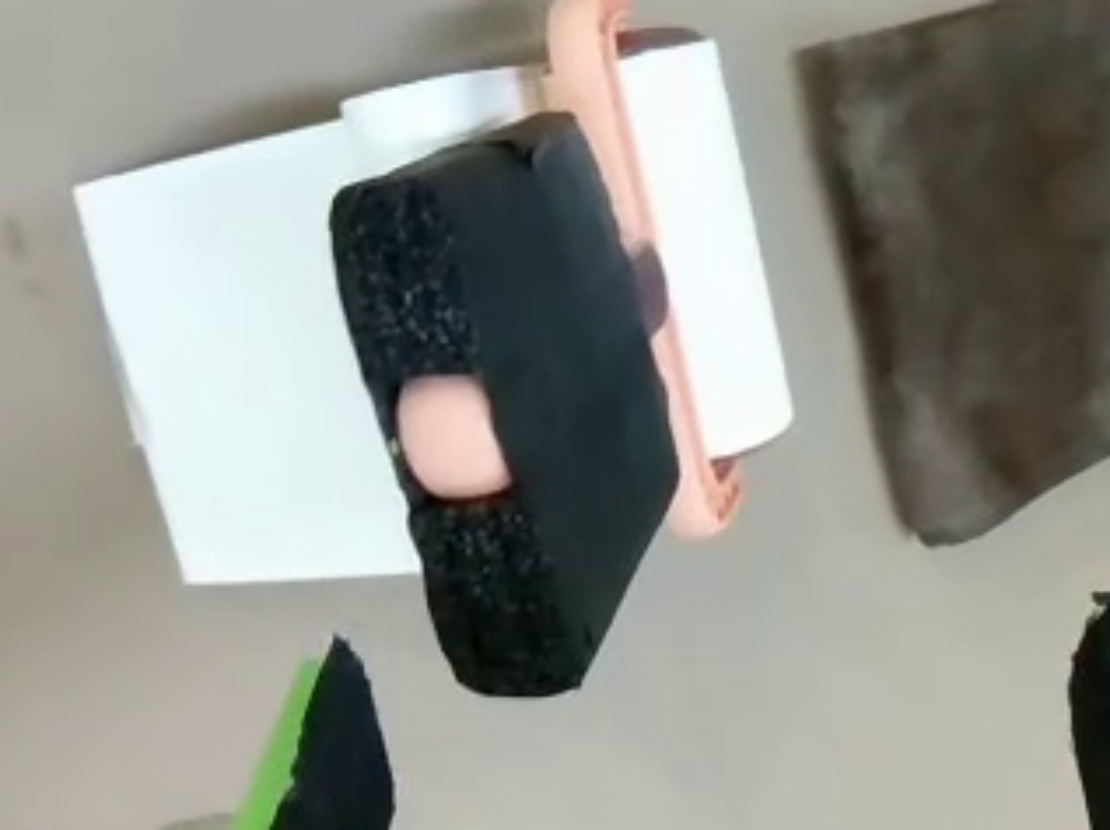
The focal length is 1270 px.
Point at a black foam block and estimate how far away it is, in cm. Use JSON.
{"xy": [477, 257], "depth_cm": 18.3}
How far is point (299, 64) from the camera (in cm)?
31.5
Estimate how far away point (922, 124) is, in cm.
39.3
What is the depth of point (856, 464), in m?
0.399
